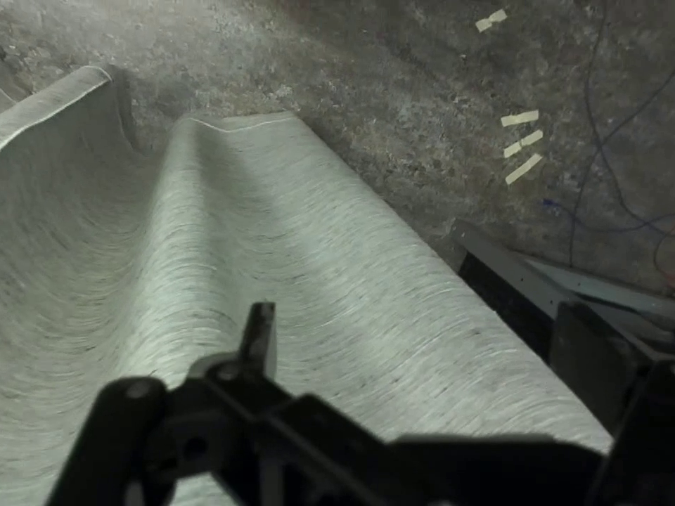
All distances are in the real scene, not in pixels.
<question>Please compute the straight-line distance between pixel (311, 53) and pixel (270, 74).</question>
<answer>Best guess: 10.7 cm.</answer>
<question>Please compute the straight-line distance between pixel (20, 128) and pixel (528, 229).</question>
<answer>Best guess: 133.2 cm.</answer>
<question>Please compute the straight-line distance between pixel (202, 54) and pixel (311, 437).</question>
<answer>Best guess: 118.1 cm.</answer>
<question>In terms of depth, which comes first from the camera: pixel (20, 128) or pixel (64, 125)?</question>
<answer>Pixel (20, 128) is closer to the camera.</answer>
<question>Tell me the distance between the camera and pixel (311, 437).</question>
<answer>8.8 cm or so.</answer>
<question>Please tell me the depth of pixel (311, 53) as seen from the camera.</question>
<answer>The camera is 118.4 cm from pixel (311, 53).</answer>
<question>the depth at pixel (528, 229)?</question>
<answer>151.0 cm, roughly.</answer>
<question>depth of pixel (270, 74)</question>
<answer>I'd say 118.0 cm.</answer>
